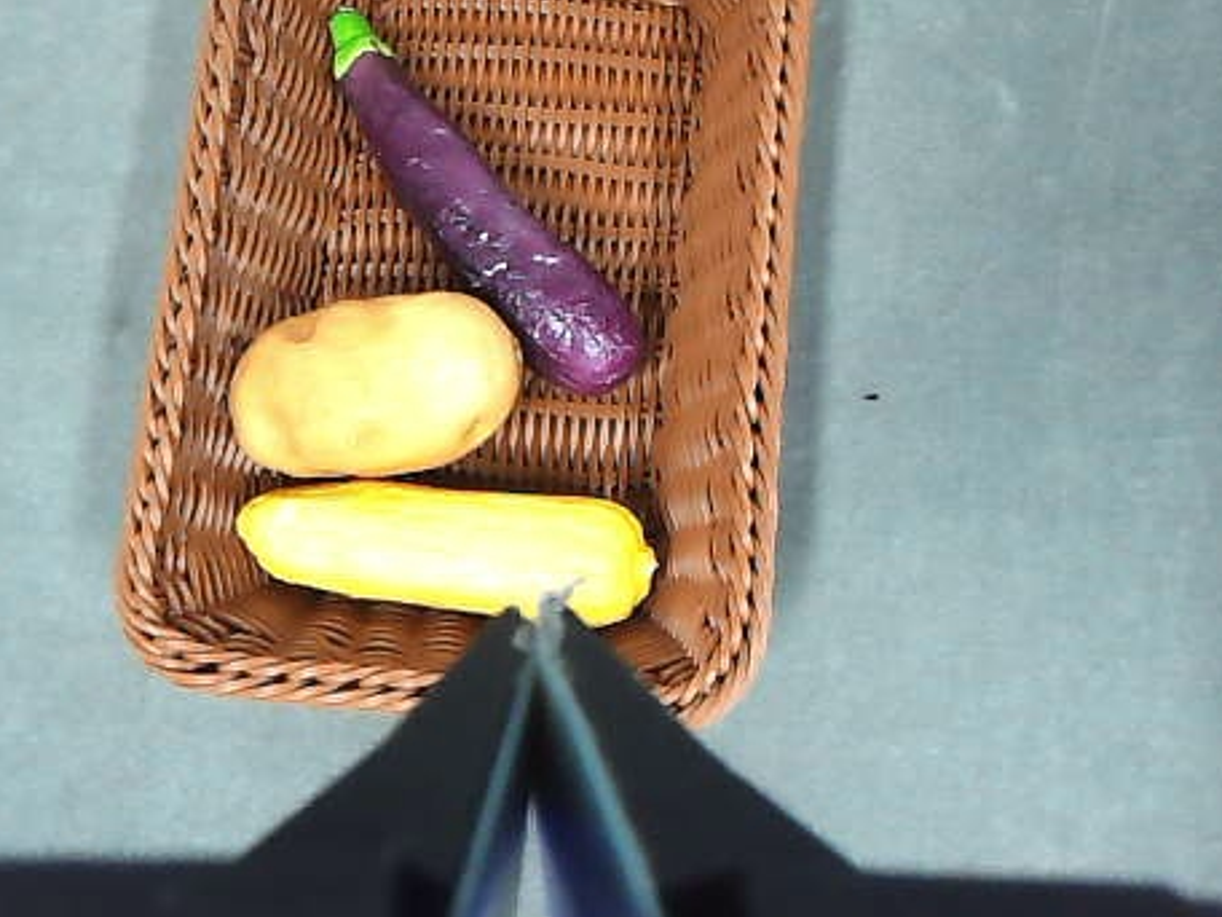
Taking its longest dimension, the long yellow vegetable measures about 13.4 cm.
The real width of the tan potato near (397, 382) is roughly 5.3 cm.
Side to side, the width of the long yellow vegetable is about 3.6 cm.
Measured along its longest side, the tan potato near (397, 382) is about 9.1 cm.
